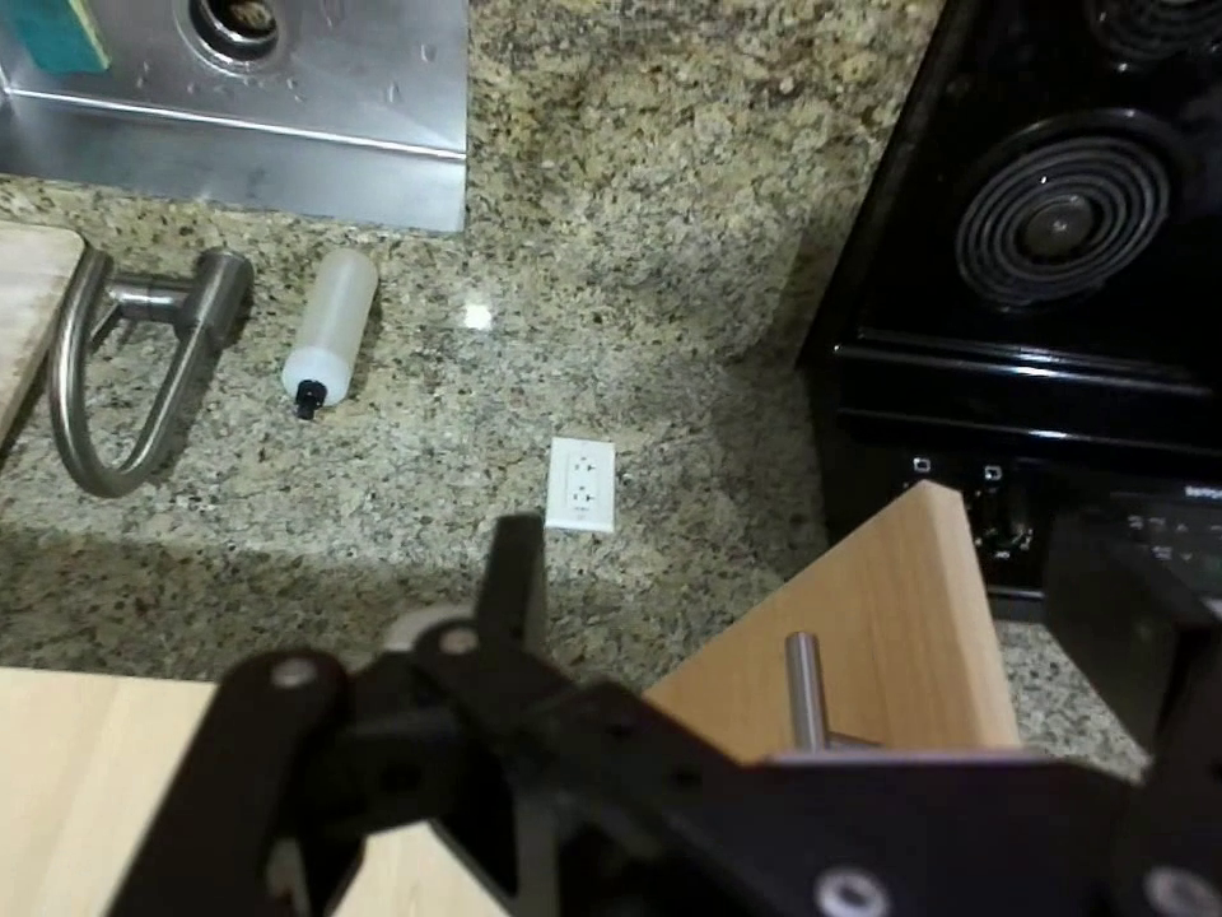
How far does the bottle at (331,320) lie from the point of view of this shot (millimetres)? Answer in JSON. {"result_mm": 965}
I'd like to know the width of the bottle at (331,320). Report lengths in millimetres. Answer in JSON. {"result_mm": 61}
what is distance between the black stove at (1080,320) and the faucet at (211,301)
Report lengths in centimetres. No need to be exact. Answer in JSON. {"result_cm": 91}
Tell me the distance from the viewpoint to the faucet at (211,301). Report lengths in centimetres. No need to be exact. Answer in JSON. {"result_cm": 101}
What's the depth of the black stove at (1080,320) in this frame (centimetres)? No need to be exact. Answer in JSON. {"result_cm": 96}
